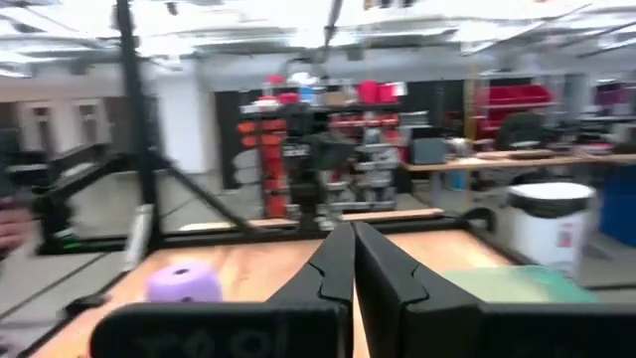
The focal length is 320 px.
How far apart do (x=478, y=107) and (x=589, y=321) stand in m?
4.473

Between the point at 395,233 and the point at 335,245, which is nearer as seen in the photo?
the point at 335,245

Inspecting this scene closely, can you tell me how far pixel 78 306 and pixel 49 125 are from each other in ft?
17.366

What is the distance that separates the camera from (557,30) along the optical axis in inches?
185.77

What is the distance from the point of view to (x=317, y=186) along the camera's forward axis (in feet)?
2.397

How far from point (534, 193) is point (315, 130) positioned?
1982 millimetres

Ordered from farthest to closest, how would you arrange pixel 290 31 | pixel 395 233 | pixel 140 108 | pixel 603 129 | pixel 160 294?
pixel 290 31
pixel 603 129
pixel 395 233
pixel 140 108
pixel 160 294

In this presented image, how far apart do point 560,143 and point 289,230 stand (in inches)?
108.07

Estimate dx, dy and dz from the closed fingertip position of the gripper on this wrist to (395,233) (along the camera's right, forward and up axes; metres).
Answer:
(0.169, 0.656, -0.106)

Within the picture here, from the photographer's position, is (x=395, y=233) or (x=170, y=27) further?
(x=170, y=27)

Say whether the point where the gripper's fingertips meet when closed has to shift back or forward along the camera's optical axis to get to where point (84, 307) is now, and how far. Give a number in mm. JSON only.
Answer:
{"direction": "forward", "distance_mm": 397}

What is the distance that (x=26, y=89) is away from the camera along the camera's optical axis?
4367 mm

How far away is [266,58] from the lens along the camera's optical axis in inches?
189.66

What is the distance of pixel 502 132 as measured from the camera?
2800 millimetres

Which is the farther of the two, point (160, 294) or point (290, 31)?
point (290, 31)

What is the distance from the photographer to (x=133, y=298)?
0.527 m

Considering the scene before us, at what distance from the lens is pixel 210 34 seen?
439.7 centimetres

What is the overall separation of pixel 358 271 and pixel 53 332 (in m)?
0.555

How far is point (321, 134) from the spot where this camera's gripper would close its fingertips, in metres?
0.495

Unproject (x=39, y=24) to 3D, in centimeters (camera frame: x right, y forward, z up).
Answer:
(-338.8, 387.1, 189.1)

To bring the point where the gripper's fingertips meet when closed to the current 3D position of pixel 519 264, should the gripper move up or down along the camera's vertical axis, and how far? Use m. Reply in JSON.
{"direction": "down", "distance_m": 0.129}

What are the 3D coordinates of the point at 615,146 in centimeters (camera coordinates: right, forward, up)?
(231.6, 249.7, 26.7)

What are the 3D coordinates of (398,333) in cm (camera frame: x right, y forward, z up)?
(1.5, 6.1, -2.9)

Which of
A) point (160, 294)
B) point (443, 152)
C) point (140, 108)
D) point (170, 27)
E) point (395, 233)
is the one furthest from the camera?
point (170, 27)

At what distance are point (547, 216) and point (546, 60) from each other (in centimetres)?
401.5

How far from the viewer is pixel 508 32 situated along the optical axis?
185.95 inches

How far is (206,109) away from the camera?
485.8cm
